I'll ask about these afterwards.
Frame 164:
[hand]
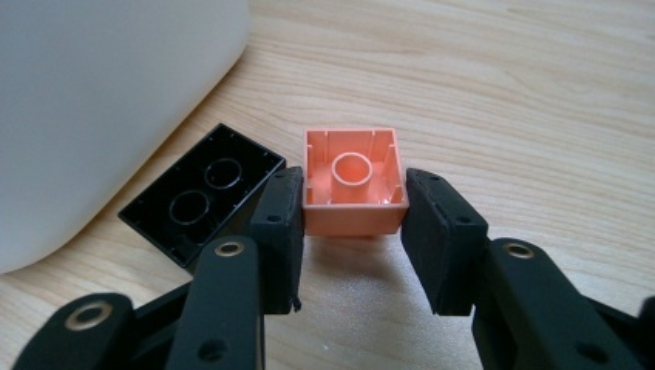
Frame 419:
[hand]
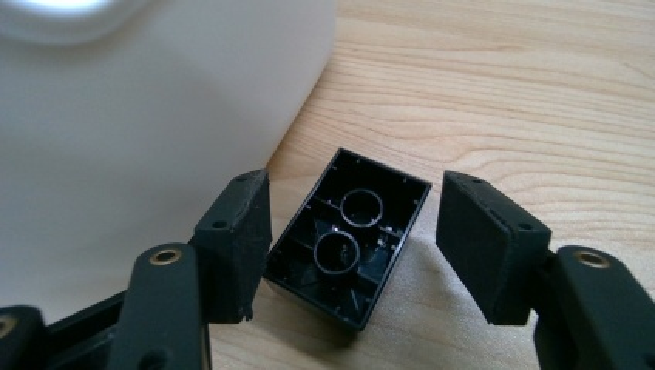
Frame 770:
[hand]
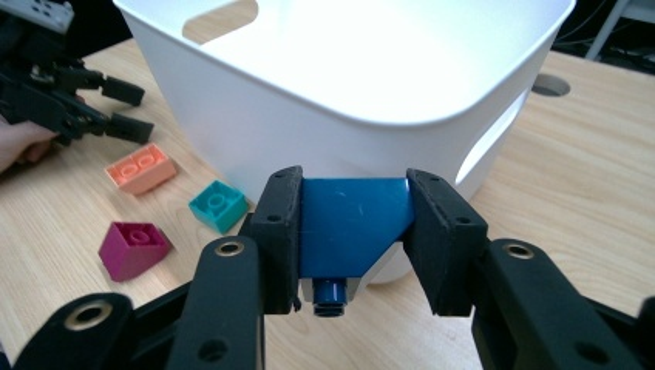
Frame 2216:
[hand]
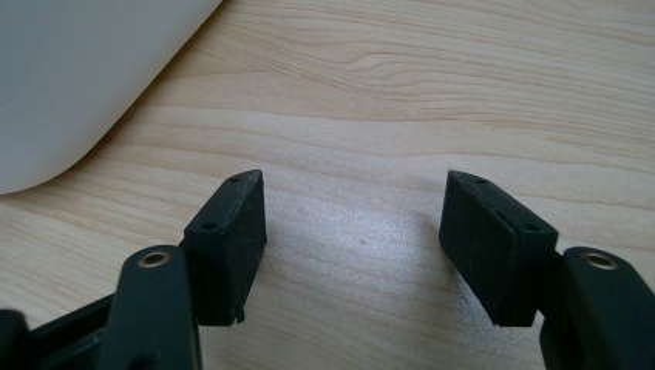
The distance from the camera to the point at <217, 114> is 13.1 centimetres.
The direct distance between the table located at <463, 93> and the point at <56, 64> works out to 13.9 centimetres.
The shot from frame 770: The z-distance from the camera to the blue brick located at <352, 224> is 9.5 centimetres.
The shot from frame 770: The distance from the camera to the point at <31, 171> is 33.2 centimetres.
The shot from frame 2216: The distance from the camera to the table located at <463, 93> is 13.8 centimetres.
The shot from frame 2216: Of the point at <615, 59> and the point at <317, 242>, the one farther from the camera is the point at <615, 59>.
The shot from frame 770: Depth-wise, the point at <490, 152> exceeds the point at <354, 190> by 10.7 centimetres.
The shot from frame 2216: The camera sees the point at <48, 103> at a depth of 9.5 centimetres.
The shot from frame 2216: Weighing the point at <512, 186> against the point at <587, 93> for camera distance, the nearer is the point at <512, 186>.
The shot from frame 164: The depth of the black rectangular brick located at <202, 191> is 11.2 centimetres.
